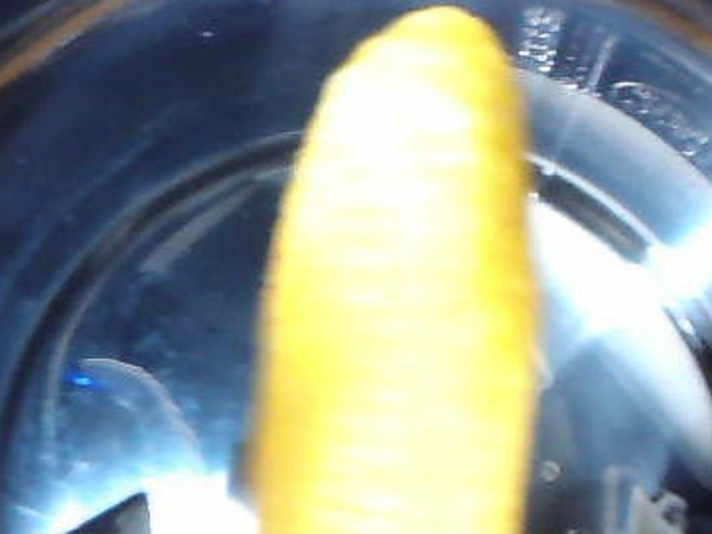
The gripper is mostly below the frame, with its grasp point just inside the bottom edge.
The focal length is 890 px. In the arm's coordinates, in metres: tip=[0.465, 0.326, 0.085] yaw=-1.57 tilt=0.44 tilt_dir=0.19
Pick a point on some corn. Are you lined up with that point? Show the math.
Corn: at (395, 448)
Spot straight below the gripper: (407, 517)
Error right in the picture: about 0.001 m
Error up in the picture: about 0.013 m
Picture right, in the arm's axes = (cos(yaw), sin(yaw)) = (cos(-1.57), sin(-1.57)) = (0.001, -1.000)
Picture up, in the arm's axes = (-sin(yaw), cos(yaw)) = (1.000, 0.001)
Move = error right * picture right + error up * picture up = 0.001 * (0.001, -1.000) + 0.013 * (1.000, 0.001) = (0.013, -0.001) m
Goal = tip + move = (0.465, 0.326) + (0.013, -0.001) = (0.478, 0.325) m
Length of the move = sqrt(0.013^2 + (-0.001)^2) = 0.013 m
Lined up (within 0.02 m)? 0.013 < 0.02, so yes
